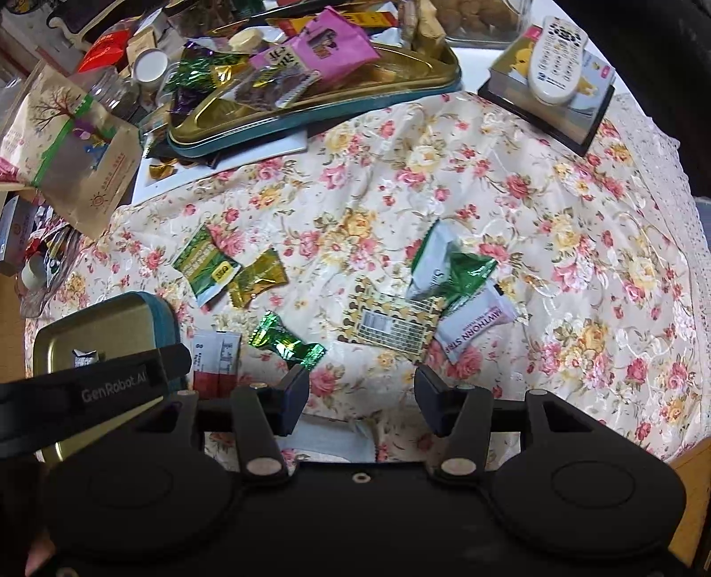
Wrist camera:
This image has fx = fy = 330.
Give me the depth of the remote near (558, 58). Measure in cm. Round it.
Its depth is about 21 cm.
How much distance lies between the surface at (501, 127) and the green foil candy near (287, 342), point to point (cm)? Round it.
Straight line: 27 cm.
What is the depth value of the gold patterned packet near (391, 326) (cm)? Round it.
I'd say 23 cm.
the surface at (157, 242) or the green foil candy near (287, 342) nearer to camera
Pretty sure it's the green foil candy near (287, 342).
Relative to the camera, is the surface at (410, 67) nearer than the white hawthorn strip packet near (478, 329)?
Nope.
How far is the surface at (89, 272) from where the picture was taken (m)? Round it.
0.31 m or so.
